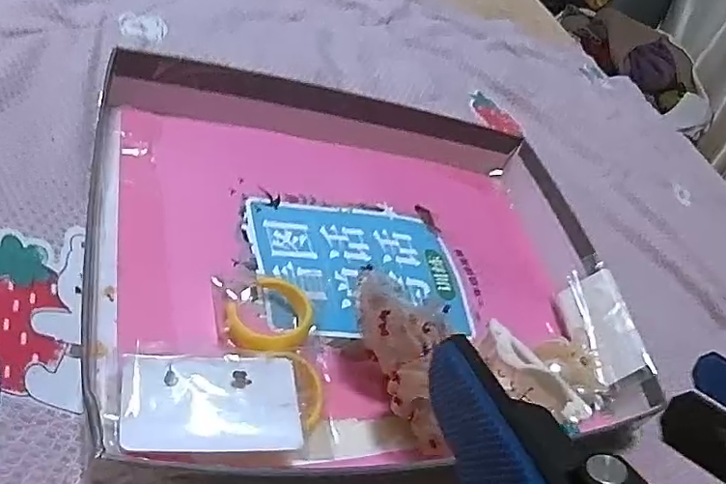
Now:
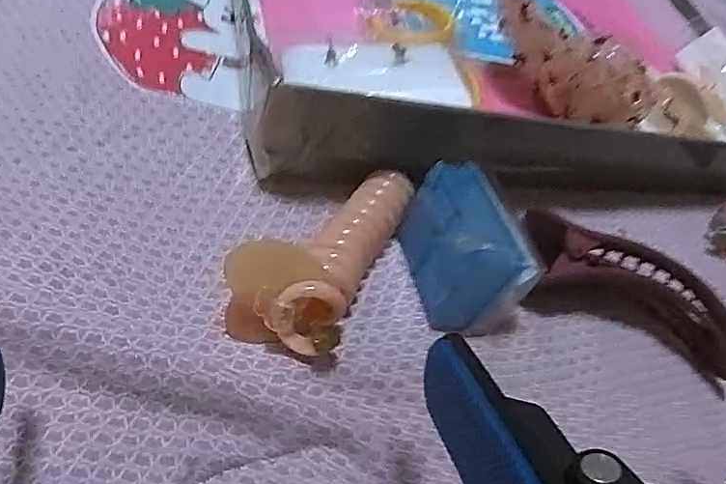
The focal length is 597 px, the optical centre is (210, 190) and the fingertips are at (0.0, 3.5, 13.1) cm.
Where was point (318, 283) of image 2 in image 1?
out of view
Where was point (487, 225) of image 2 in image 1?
out of view
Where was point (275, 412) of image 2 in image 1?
out of view
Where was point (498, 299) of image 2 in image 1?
out of view
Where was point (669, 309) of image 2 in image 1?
out of view
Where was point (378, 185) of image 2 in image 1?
out of view
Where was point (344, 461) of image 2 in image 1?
out of view
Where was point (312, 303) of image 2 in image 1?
out of view
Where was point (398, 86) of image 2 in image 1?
[231, 417]
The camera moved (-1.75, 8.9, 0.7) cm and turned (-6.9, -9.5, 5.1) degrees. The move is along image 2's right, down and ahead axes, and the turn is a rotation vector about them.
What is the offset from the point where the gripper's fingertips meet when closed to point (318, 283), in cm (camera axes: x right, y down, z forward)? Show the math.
Match in image 1: out of view, so can't triangulate
Depth: about 14.8 cm
Right of the camera = (x - centre x) * depth / focal length = (318 - 210) * 14.8 / 597 = 2.7 cm
Down from the camera = (y - centre y) * depth / focal length = (283 - 190) * 14.8 / 597 = 2.3 cm
From the fingertips = (right, down, depth) - fingertips = (2.7, 2.3, 14.8) - (0.0, 3.5, 13.1) = (2.7, -1.2, 1.7) cm
Between the fingers? no
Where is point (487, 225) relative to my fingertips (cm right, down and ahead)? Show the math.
Match in image 1: out of view, so can't triangulate
Depth: about 15.3 cm
Right of the camera: about 7.7 cm
Down from the camera: about 1.0 cm
From the fingertips = (right, down, depth) - fingertips = (7.7, 1.0, 15.3) - (0.0, 3.5, 13.1) = (7.7, -2.5, 2.2) cm
Between the fingers? no
